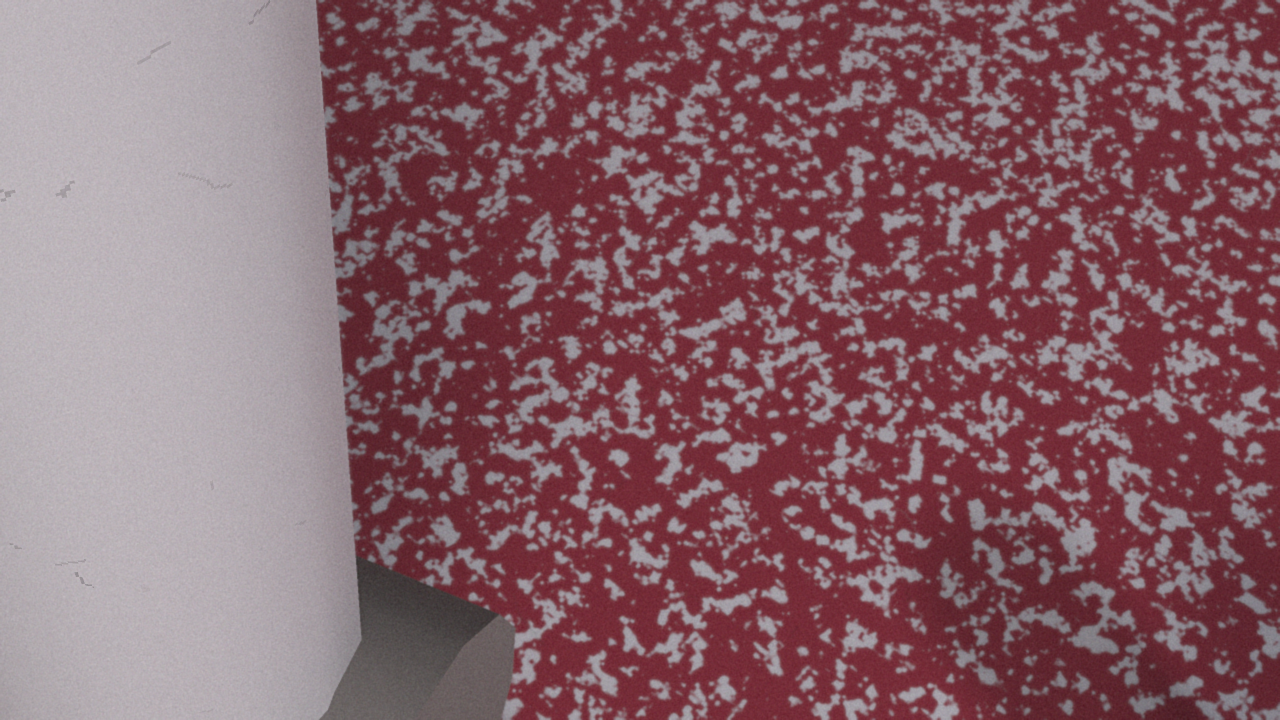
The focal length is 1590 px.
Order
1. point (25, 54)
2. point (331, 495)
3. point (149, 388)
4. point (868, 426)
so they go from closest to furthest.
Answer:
1. point (25, 54)
2. point (149, 388)
3. point (331, 495)
4. point (868, 426)

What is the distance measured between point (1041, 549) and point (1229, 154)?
0.619 ft

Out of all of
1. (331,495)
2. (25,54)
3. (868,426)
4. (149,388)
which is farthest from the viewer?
(868,426)

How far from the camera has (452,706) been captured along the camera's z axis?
0.921 ft

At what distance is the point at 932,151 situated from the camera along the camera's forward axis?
2.006 feet

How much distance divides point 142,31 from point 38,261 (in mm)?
28

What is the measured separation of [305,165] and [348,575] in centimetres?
8.9

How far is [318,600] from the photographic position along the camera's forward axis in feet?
0.769

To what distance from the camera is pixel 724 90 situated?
24.59 inches

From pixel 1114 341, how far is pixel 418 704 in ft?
1.241

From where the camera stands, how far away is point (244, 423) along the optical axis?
0.192 metres

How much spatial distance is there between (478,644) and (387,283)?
313mm

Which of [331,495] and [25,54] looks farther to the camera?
[331,495]

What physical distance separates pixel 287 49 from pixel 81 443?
1.99 inches

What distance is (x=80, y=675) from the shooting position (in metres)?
0.215

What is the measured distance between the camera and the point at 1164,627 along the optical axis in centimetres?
51.8

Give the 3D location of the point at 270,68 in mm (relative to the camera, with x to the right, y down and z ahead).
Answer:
(-38, -30, 162)

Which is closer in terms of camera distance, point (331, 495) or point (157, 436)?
point (157, 436)

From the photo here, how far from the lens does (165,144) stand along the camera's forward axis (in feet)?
0.505

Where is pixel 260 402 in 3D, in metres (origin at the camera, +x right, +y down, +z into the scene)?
(-0.046, 0.005, 0.192)

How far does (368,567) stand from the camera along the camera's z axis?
29.2 centimetres

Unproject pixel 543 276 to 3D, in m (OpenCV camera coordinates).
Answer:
(-0.035, -0.031, 0.581)

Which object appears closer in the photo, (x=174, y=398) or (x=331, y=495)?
(x=174, y=398)
